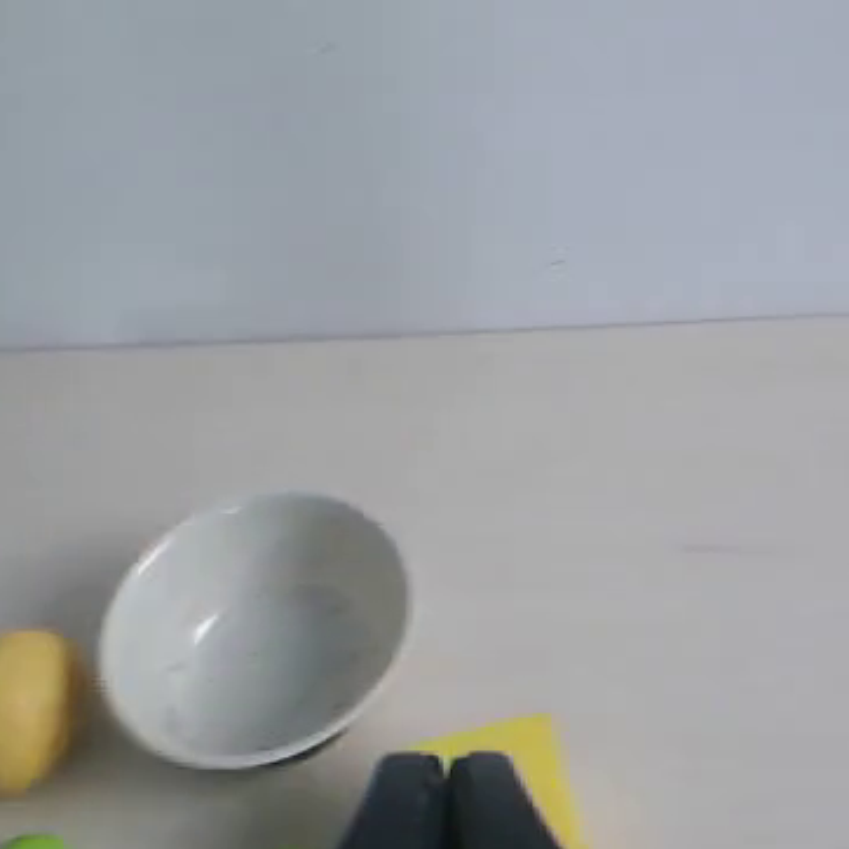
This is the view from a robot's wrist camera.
1. Tell me whether the white bowl @ (254, 625) sits left of the fingers.
(a) No
(b) Yes
b
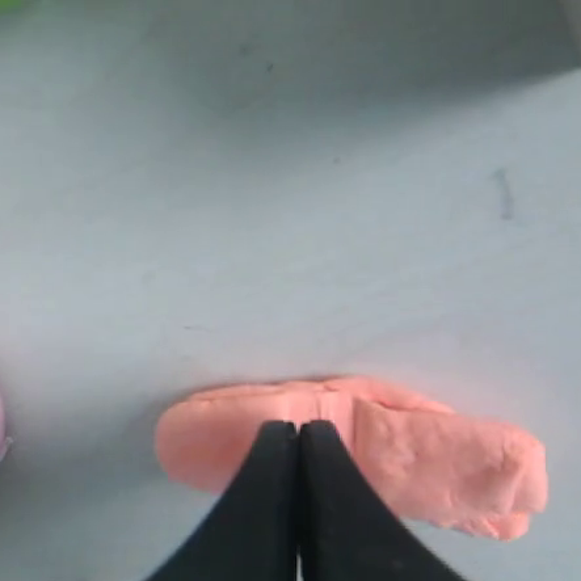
2. Tell me whether the clay @ (440, 460) sits left of the fingers.
(a) Yes
(b) No
b
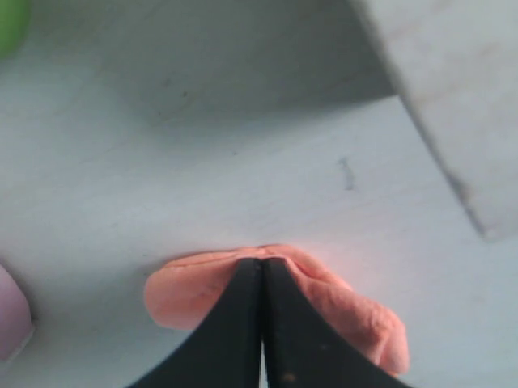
3. Tell me whether the clay @ (182, 293) sits left of the fingers.
(a) No
(b) Yes
b
